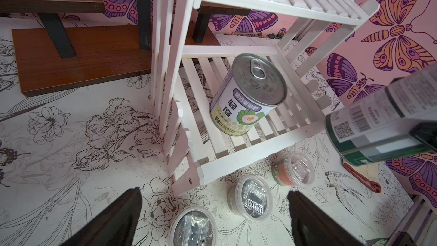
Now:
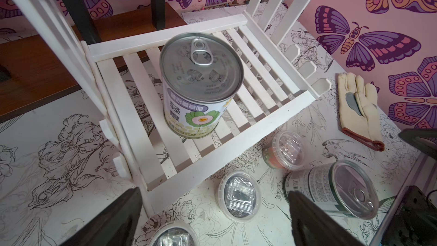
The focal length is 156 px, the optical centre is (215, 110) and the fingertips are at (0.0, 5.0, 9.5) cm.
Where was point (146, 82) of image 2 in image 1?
[197, 82]
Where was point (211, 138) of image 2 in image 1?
[243, 138]
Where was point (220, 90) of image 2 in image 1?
[271, 98]
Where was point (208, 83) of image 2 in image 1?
[262, 91]
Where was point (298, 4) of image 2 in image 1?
[325, 49]
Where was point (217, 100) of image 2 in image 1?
[269, 104]
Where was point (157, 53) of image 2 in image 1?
[206, 62]
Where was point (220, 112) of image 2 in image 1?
[263, 116]
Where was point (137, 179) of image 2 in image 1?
[190, 154]
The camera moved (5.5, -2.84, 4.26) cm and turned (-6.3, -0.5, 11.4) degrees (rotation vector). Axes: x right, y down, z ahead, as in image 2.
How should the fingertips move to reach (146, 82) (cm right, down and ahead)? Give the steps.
Match in image 1: (197, 82)
Lens distortion: small
Corrected for the turn = (197, 82) rotated by (6.3, 0.5, -11.4) degrees = (191, 68)
Disparity in x = 191 - 146 = 45 px
Pixels from centre = 191 - 215 = -24 px
Depth = (focal length * move right - pixels from centre * move ahead) / disparity = (156 * 5.5 - (-24) * 4.26) / 45 = (858 - (-102.24)) / 45 = 960.24 / 45 = 21.3 cm
Right of the camera ≈ -9.4 cm
Down from the camera ≈ -3.5 cm
From the fingertips = (right, down, depth) - fingertips = (-9.4, -3.5, 21.3) - (0.0, 5.0, 9.5) = (-9.4, -8.5, 11.8) cm
Is that point where the fingertips would close? no
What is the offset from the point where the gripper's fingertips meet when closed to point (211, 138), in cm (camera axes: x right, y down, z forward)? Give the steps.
Match in image 1: (243, 138)
Lens distortion: small
Corrected for the turn = (243, 138) rotated by (6.3, 0.5, -11.4) degrees = (247, 115)
Disparity in x = 247 - 211 = 36 px
Pixels from centre = 247 - 215 = 32 px
Depth = (focal length * move right - pixels from centre * move ahead) / disparity = (156 * 5.5 - 32 * 4.26) / 36 = (858 - 136.32) / 36 = 721.68 / 36 = 20.0 cm
Right of the camera ≈ -0.5 cm
Down from the camera ≈ 3.4 cm
From the fingertips = (right, down, depth) - fingertips = (-0.5, 3.4, 20.0) - (0.0, 5.0, 9.5) = (-0.5, -1.6, 10.5) cm
Is that point where the fingertips would close? no
